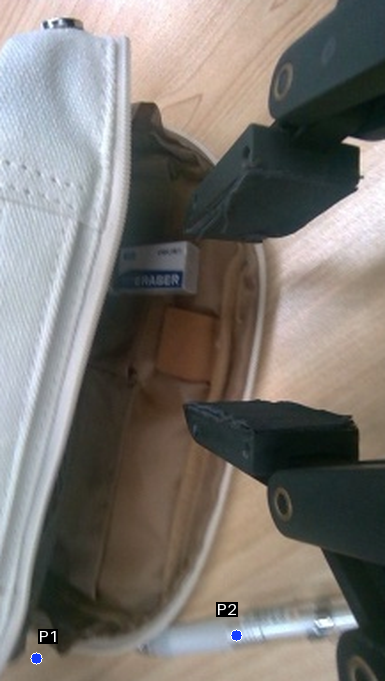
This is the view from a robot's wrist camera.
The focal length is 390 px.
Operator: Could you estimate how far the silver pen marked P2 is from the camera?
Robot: 15.7 cm
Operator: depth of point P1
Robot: 21.0 cm
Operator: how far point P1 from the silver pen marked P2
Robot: 13.2 cm
